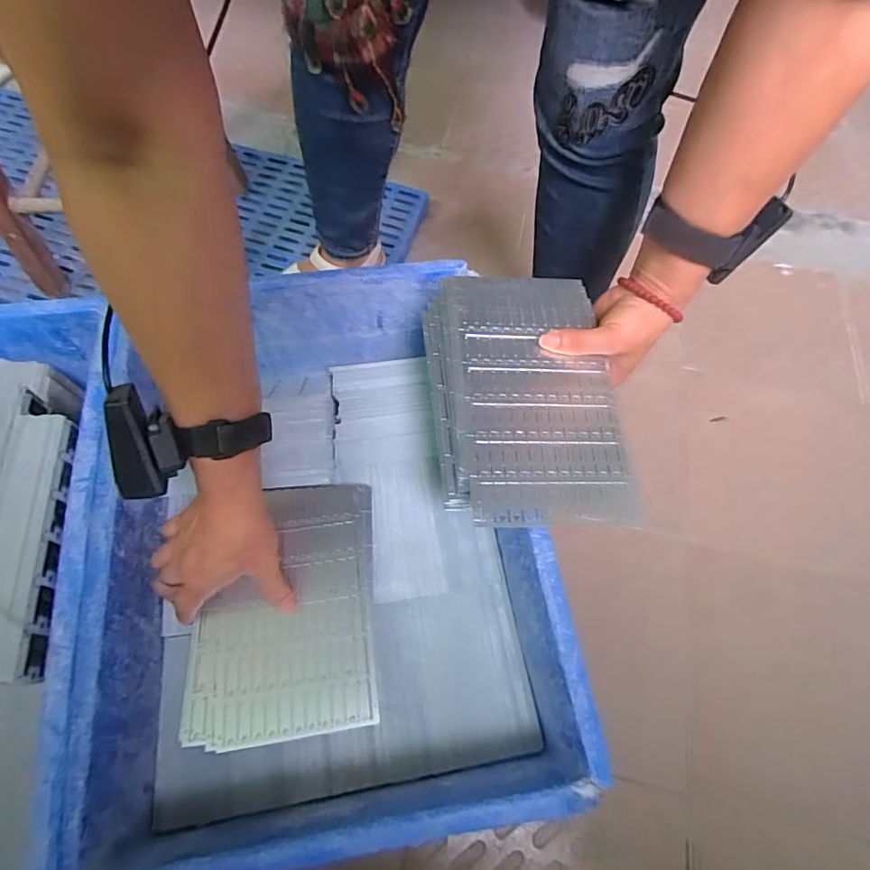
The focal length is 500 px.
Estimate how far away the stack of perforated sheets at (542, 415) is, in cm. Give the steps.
Endpoints: (528, 278), (528, 526)
Actual size ≈ 20.5 cm
Apparent size = 526 − 278 = 248 px
Distance from the camera = focal length × actual size ÷ apparent size = 500 × 20.5 ÷ 248 = 41.3 cm
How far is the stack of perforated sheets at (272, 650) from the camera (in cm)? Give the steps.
Endpoints: (277, 488), (277, 744)
Actual size ≈ 21.6 cm
Apparent size = 744 − 488 = 256 px
Distance from the camera = focal length × actual size ÷ apparent size = 500 × 21.6 ÷ 256 = 42.2 cm
